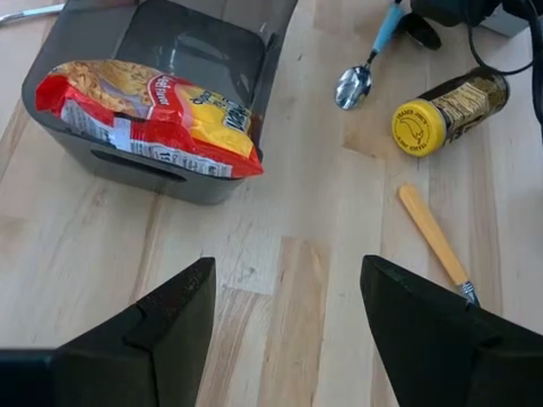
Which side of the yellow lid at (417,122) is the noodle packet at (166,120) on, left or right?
Left.

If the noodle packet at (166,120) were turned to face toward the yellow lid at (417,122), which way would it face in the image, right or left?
Right.

